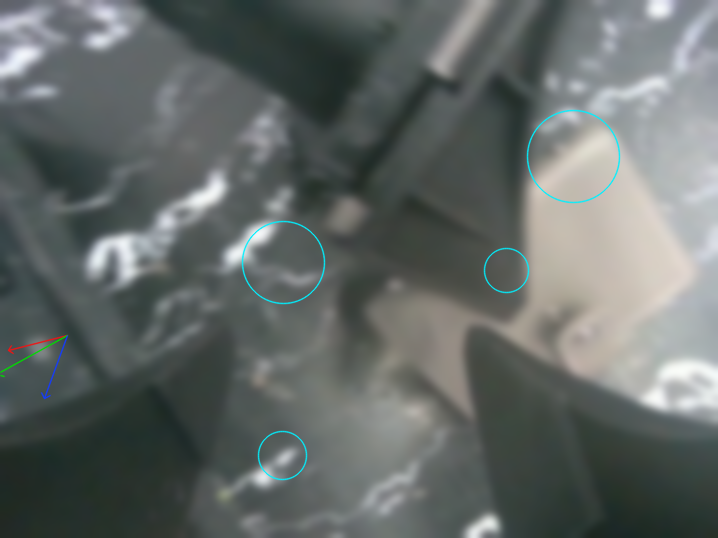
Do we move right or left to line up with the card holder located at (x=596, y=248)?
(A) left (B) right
(B)
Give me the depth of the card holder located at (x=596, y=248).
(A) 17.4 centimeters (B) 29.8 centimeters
(A)
